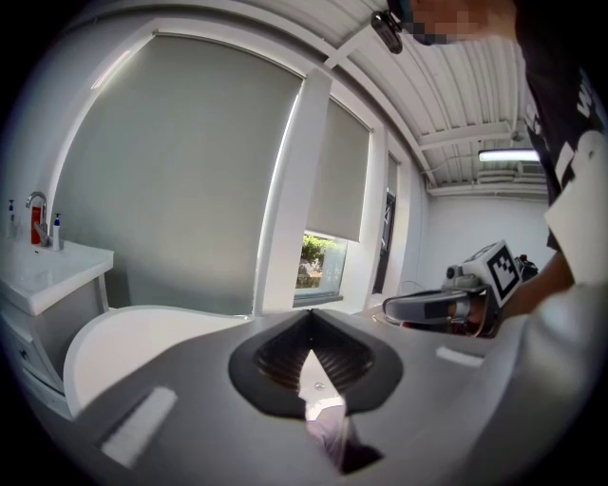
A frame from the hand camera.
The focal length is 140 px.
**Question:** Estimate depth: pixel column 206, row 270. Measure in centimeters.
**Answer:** Roughly 70.8 cm.

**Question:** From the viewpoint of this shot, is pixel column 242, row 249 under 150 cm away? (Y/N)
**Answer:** Y

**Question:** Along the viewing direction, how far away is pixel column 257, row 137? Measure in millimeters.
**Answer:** Looks like 788 mm.

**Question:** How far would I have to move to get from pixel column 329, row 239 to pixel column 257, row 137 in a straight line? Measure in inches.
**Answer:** 42.8 in

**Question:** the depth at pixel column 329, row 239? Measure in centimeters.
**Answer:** I'd estimate 144.9 cm.

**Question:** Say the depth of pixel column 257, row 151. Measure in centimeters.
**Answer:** Its depth is about 80.3 cm.

